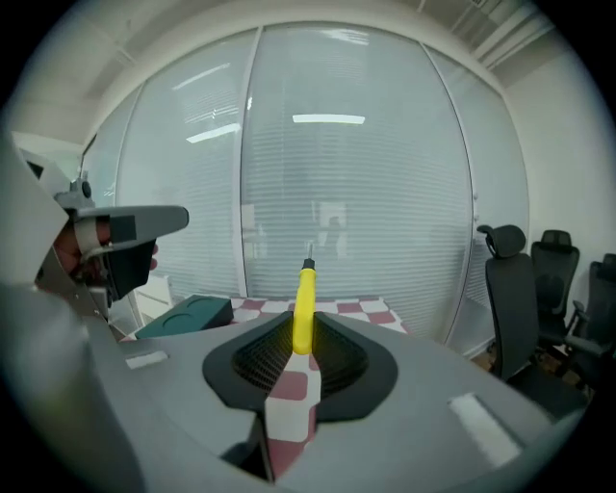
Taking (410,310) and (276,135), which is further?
(410,310)

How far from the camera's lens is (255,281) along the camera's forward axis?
54.8cm

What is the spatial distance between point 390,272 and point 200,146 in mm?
947

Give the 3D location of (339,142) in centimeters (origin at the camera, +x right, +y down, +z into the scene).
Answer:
(11.6, -36.7, 45.7)

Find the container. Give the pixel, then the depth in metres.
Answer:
[188,315], 0.287 metres

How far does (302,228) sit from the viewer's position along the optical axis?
1.678 ft

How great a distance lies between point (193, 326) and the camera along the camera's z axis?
0.827 ft

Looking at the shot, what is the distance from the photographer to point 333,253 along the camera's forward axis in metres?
0.518

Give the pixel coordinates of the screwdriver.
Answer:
(305,309)

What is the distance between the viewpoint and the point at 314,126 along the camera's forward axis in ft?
1.484

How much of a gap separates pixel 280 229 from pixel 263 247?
96 millimetres

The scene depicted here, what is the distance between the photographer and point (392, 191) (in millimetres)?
473

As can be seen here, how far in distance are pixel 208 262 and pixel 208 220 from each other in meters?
0.174

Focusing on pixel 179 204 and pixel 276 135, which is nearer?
pixel 276 135

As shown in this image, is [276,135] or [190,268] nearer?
[276,135]

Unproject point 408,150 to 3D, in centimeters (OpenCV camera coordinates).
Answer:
(39.6, -36.3, 44.3)

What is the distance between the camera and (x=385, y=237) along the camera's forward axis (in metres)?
0.499

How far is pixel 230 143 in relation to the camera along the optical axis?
1.551 feet

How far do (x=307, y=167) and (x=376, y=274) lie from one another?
475mm
